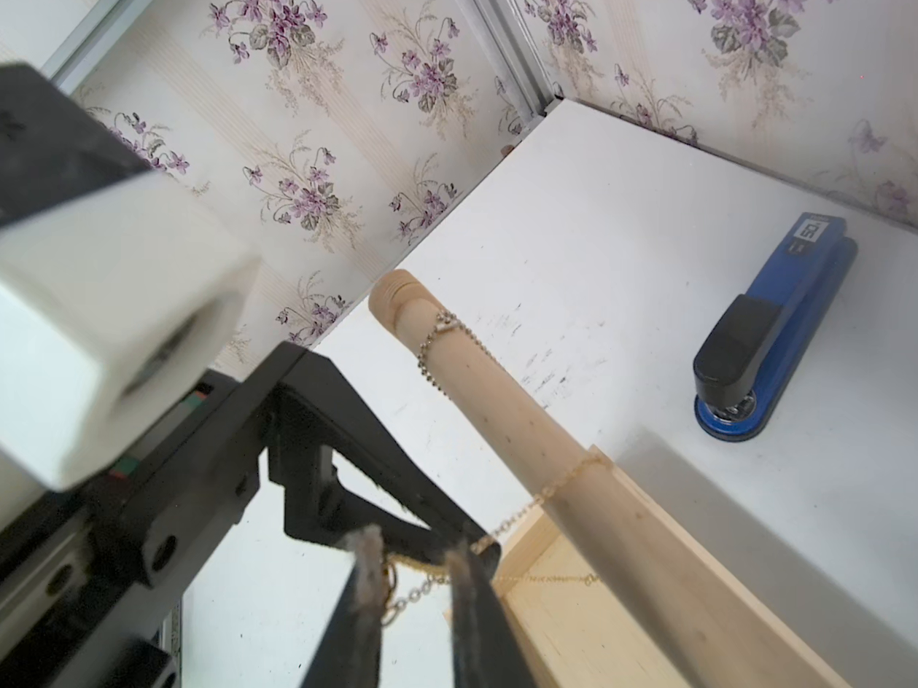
Q: lateral offset of the blue stapler @ (748, 356) from the end effector's fingertips. Roughly is fine. -> right 0.20 meters
What distance separates the blue stapler @ (748, 356) from the camera? Roughly is fine. -> 0.29 meters
